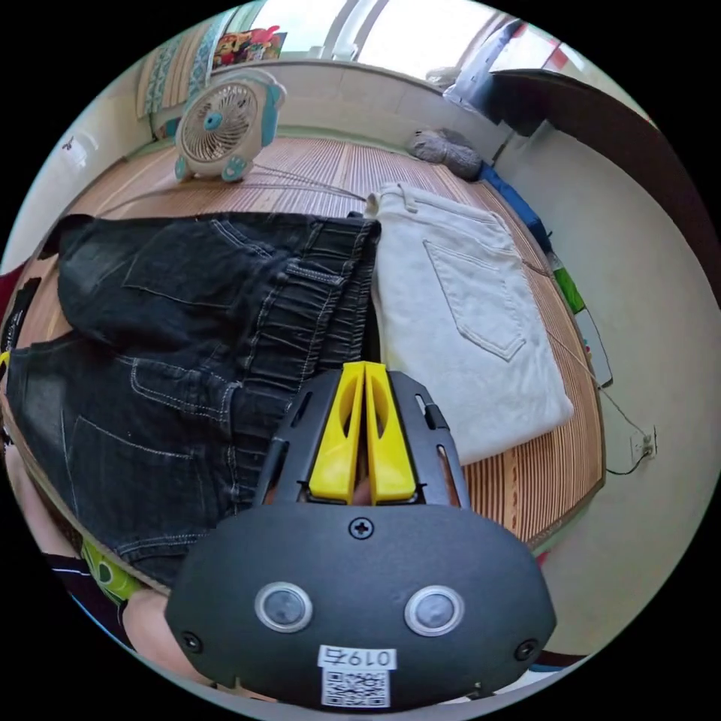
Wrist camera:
Prompt: Is the distance from the camera to point 493,254 greater than the distance to point 263,266?
1) No 2) Yes
Response: 2

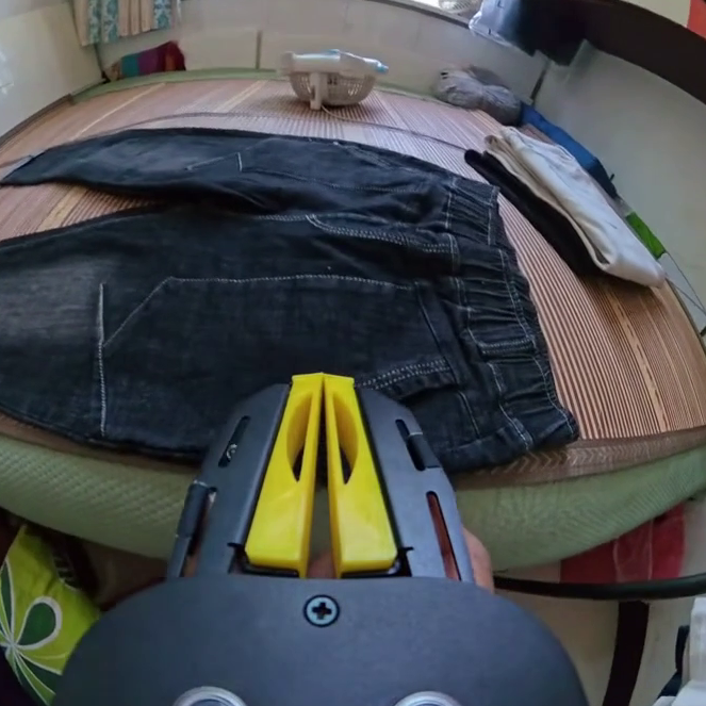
Prompt: Is the distance from the camera to point 406,146 greater than the distance to point 171,200?
1) No 2) Yes
Response: 2

